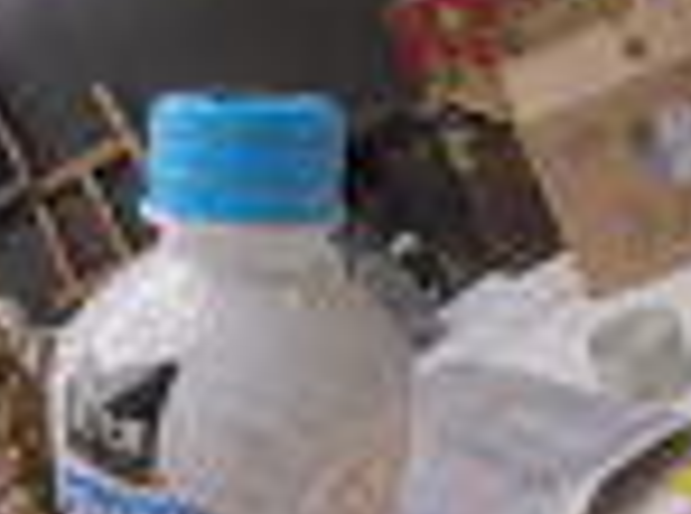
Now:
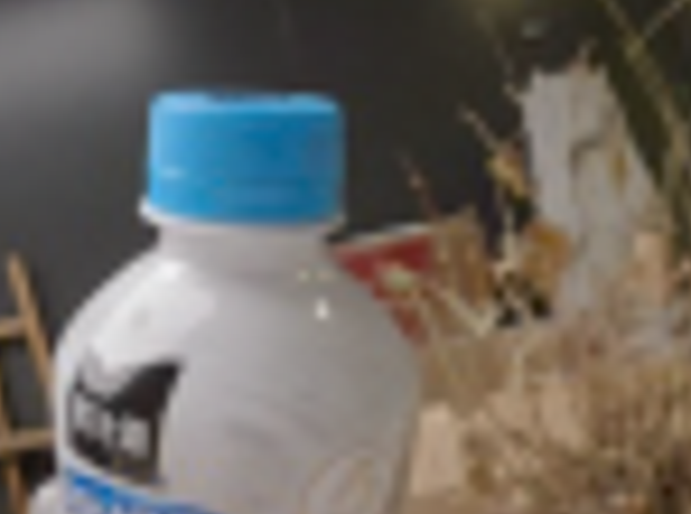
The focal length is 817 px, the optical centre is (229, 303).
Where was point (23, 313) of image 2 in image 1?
[120, 134]
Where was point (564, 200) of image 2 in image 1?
out of view
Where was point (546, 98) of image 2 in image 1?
out of view
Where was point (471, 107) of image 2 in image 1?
out of view
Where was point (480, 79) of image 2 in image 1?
out of view
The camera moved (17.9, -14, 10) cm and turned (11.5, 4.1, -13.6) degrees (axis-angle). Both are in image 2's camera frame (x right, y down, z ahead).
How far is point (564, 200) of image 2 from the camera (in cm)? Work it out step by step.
Same point in image 1: out of view, so can't triangulate
Depth by eye ≈ 206.2 cm
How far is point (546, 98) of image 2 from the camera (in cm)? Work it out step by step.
Same point in image 1: out of view, so can't triangulate
Depth by eye ≈ 206.6 cm
